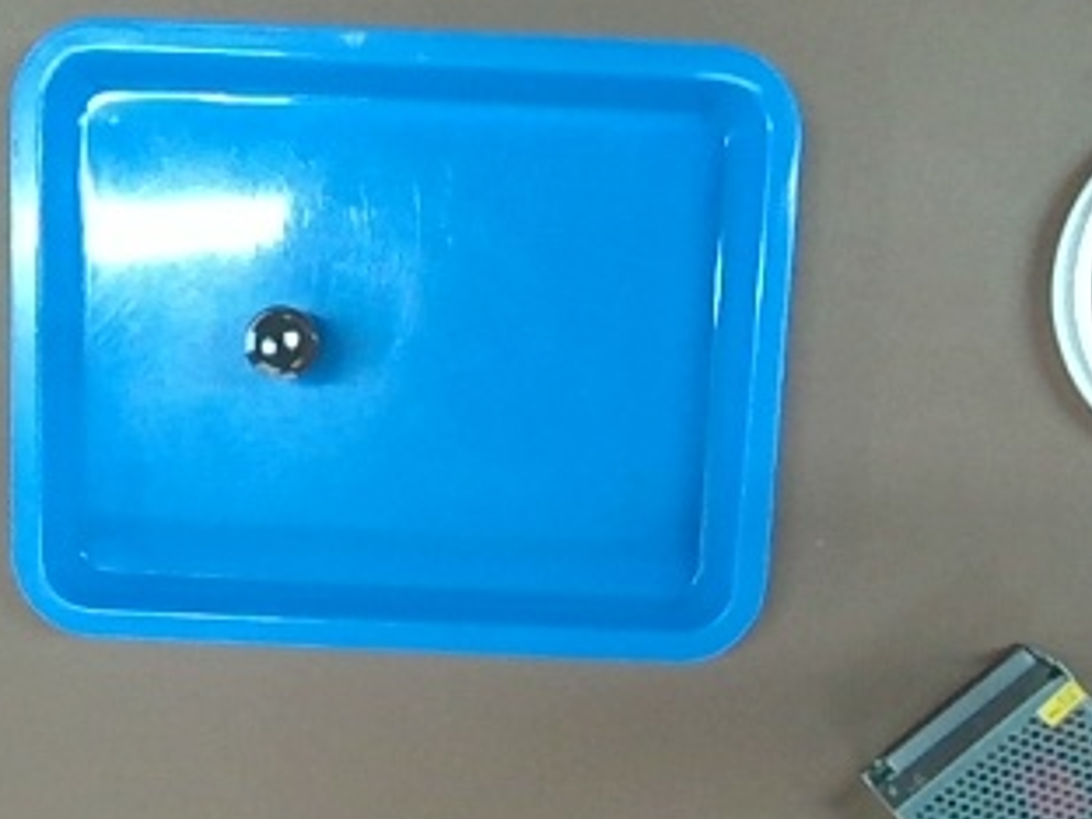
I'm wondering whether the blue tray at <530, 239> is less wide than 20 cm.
no

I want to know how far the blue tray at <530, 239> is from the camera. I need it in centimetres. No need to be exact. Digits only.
60

